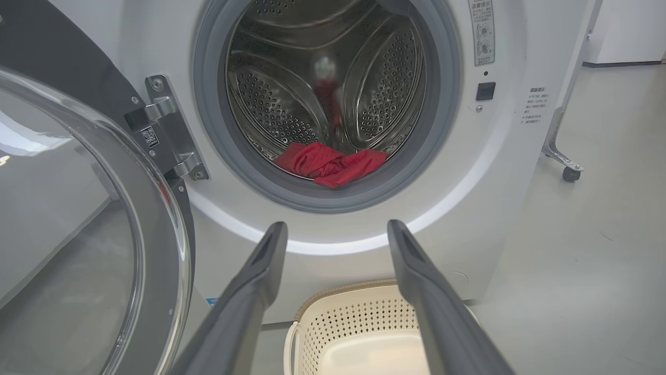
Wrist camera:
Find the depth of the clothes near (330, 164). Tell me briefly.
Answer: Maybe 44.0 cm.
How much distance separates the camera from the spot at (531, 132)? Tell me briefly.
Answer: I'd say 33.3 cm.
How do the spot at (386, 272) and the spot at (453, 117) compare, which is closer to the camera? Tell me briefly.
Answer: The spot at (453, 117) sits closer.
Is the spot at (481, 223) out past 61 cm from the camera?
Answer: No.
